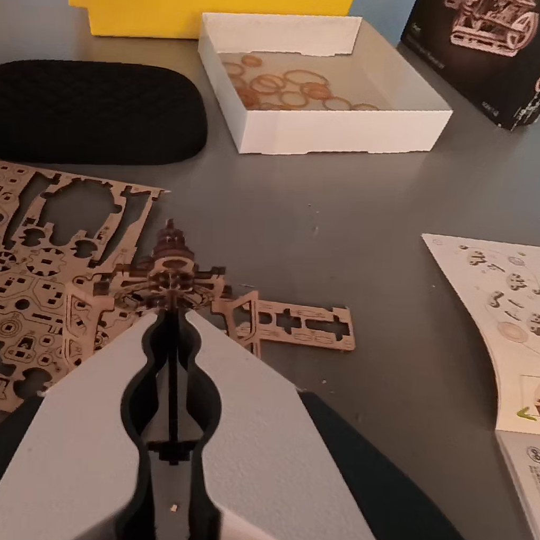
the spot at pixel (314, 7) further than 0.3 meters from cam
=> yes
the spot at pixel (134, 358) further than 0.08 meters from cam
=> yes
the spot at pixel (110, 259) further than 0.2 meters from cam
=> yes
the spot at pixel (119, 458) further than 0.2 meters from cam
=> no
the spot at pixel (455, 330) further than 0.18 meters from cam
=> yes
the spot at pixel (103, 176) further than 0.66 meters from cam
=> no
